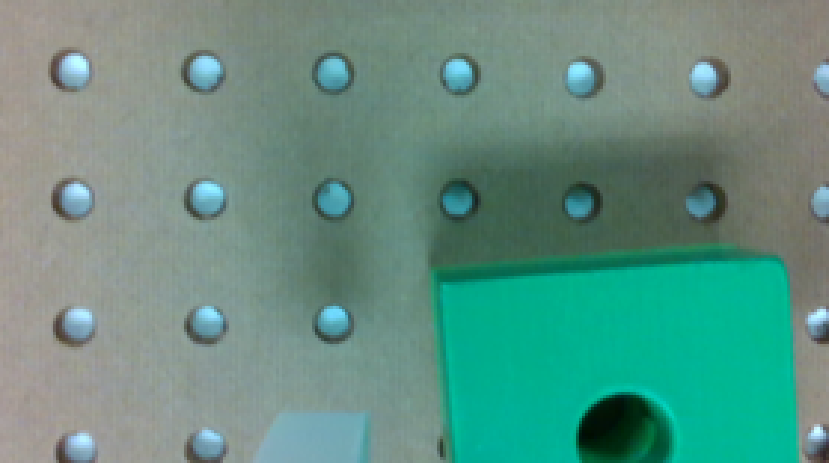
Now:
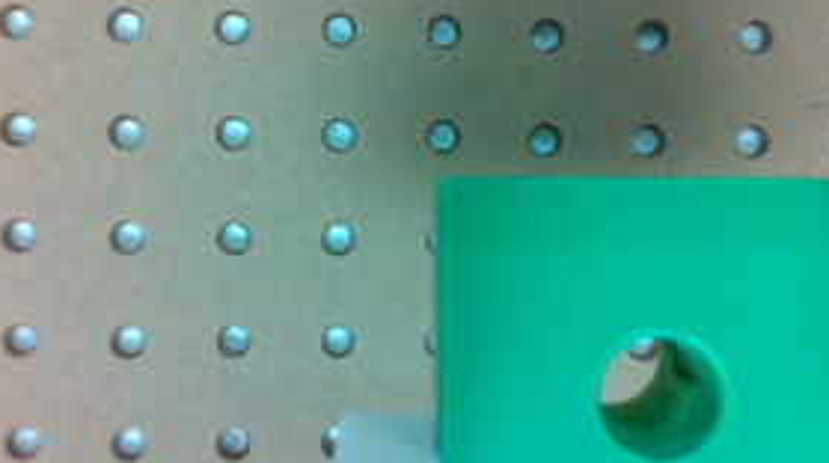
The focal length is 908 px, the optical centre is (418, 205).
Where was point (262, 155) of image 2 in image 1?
[241, 225]
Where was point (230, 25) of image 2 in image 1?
[200, 69]
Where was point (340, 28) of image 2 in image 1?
[334, 71]
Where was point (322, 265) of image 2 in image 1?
[314, 355]
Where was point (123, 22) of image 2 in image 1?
[69, 66]
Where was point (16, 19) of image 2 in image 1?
out of view
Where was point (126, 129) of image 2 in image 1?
[73, 195]
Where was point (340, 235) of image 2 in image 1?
[335, 319]
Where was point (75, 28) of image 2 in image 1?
[11, 74]
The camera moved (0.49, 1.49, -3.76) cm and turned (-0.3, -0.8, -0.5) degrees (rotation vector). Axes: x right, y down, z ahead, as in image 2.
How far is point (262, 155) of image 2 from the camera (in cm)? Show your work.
Match in image 1: (241, 225)
Lens distortion: small
Without the rotation = (241, 225) rotated by (0.3, 0.8, 0.5) degrees = (254, 219)
Shift in y = 219 - 155 = 64 px
Pixels from centre = 219 - 205 = 14 px
Depth = (focal length * move down - pixels from centre * move ahead) / shift = (908 * 1.49 - 14 * (-3.76)) / 64 = (1352.92 - (-52.64)) / 64 = 1405.56 / 64 = 22.0 cm
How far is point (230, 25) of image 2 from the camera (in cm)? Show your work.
Match in image 1: (200, 69)
Lens distortion: small
Without the rotation = (200, 69) rotated by (0.3, 0.8, 0.5) degrees = (214, 63)
Shift in y = 63 - 25 = 38 px
Pixels from centre = 63 - 205 = -142 px
Depth = (focal length * move down - pixels from centre * move ahead) / shift = (908 * 1.49 - (-142) * (-3.76)) / 38 = (1352.92 - 533.92) / 38 = 819 / 38 = 21.6 cm
